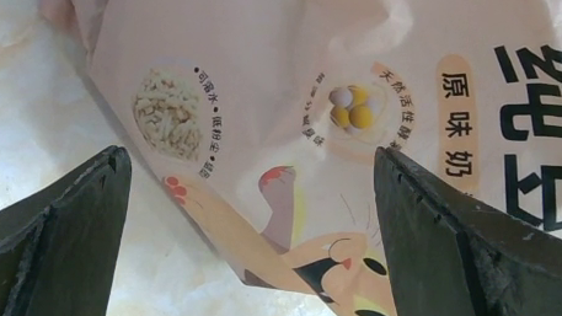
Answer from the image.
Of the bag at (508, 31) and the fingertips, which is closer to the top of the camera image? The bag at (508, 31).
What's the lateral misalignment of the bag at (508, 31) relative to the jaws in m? Right 0.075m.
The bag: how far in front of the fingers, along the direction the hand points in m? Around 0.032m.
